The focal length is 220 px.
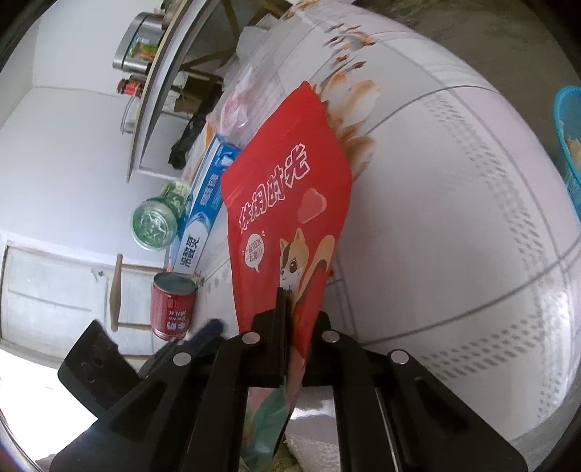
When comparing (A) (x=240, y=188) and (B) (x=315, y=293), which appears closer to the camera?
(B) (x=315, y=293)

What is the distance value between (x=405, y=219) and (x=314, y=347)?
0.209 ft

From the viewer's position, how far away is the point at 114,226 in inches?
49.93

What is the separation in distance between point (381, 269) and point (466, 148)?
0.215ft

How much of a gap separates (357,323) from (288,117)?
141 mm

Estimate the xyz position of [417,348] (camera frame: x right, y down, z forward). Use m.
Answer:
(0.051, 0.042, 0.069)

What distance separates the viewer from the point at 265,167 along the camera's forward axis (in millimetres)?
158

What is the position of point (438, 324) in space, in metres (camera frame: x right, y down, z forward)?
(0.056, 0.031, 0.065)

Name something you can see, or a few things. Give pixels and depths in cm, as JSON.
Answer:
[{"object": "table", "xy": [454, 218], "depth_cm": 6.6}]

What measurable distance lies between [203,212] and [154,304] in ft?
0.489

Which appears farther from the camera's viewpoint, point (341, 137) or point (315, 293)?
point (341, 137)

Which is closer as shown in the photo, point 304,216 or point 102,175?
point 304,216

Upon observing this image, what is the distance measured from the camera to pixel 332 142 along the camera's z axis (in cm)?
11.2

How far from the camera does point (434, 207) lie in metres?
0.074

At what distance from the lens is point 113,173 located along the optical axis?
130.3 cm

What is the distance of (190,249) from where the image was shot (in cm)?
28.7

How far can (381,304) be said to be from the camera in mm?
86

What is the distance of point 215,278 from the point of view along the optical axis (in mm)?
238
